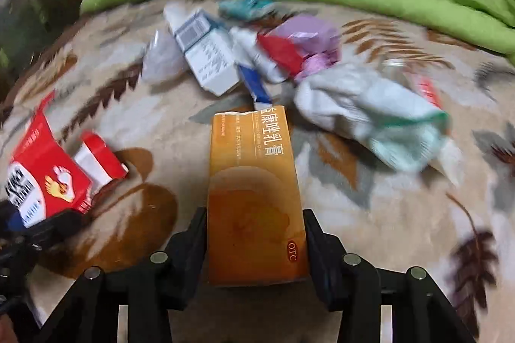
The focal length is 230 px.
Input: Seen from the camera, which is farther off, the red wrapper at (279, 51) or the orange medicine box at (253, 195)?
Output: The red wrapper.
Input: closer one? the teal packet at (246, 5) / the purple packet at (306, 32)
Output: The purple packet.
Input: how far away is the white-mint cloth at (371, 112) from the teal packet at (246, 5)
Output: Approx. 25.9 centimeters.
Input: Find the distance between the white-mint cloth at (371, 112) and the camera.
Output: Approx. 12.7 centimeters.
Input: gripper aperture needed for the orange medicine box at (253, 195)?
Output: Approx. 4.2 centimeters.
